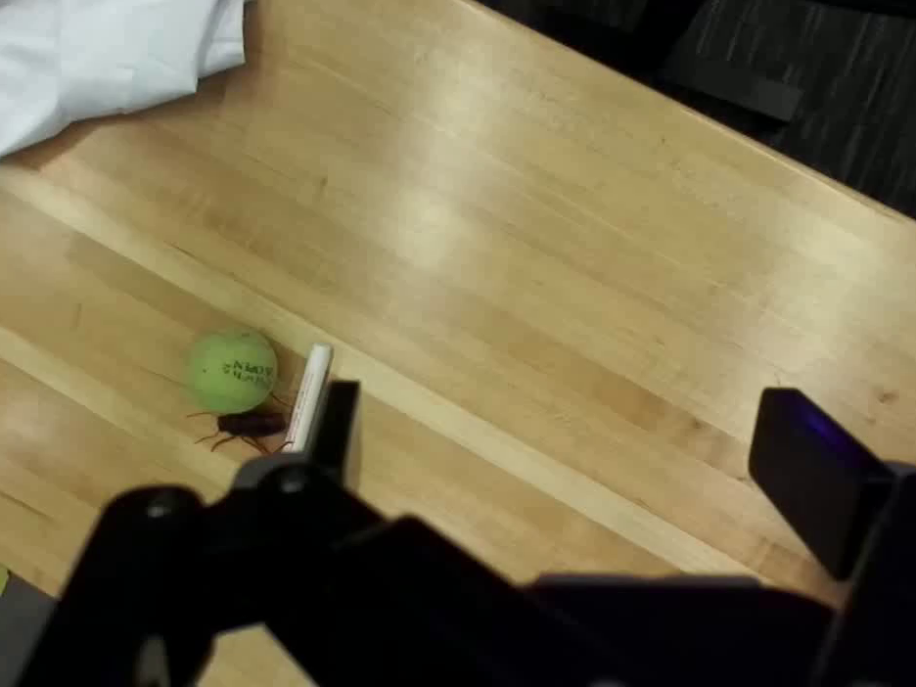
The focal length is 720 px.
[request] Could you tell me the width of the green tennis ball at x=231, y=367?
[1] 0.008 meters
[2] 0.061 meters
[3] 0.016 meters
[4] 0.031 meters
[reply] 2
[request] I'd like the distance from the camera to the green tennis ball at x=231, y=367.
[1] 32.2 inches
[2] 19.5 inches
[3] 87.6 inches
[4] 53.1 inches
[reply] 2
